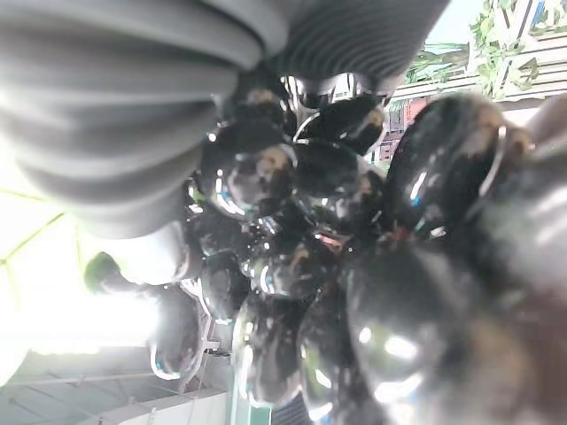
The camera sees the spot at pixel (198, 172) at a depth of 6.4 centimetres.
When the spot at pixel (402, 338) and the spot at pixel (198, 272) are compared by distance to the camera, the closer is the spot at pixel (402, 338).
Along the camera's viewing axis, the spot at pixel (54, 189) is 4.5 centimetres out.
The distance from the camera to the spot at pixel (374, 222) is 6.2 centimetres.
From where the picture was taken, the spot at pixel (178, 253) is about 6.6 centimetres away.
